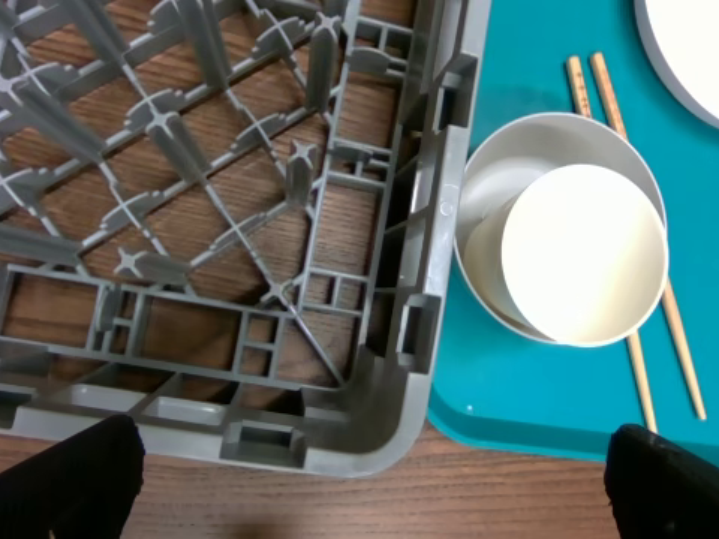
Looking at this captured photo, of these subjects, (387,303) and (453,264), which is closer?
(387,303)

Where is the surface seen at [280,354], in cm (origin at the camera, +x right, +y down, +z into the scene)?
(-4.2, 4.5, 26.3)

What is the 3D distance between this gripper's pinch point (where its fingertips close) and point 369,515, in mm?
206

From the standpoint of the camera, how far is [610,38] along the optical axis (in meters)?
0.305

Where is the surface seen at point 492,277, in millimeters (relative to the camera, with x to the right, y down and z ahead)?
(58, 4, 211)

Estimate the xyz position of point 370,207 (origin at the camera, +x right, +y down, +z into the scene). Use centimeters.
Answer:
(0.7, -3.5, 27.6)

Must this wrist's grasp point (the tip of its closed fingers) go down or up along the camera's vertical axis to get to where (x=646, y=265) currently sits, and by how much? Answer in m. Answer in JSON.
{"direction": "up", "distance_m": 0.036}

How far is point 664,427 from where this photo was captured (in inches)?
11.67

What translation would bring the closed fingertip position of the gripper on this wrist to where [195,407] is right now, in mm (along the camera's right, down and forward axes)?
(-68, 21, 101)

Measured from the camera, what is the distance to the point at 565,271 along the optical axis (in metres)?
0.202

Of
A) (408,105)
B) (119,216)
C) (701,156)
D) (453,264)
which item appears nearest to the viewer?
(119,216)

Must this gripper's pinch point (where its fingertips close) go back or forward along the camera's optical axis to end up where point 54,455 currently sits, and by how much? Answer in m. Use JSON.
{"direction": "back", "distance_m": 0.020}

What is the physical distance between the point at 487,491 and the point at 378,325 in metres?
0.125

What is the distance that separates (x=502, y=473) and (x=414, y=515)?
0.058 metres

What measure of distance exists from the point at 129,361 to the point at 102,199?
87mm

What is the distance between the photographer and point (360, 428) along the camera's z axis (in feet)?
0.653

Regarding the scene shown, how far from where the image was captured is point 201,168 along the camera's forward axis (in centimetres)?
24.1

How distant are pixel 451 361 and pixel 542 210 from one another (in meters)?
0.114

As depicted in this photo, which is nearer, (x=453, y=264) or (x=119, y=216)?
(x=119, y=216)

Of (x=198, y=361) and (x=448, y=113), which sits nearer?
(x=448, y=113)

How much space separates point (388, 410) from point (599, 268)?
0.355ft

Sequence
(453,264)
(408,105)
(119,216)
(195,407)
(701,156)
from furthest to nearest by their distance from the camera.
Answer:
(701,156), (453,264), (408,105), (119,216), (195,407)

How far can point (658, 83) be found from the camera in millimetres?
308

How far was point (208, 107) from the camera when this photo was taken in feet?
0.884

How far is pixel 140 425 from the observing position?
0.162 metres

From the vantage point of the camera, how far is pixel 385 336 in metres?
0.238

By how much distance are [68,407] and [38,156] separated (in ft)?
0.502
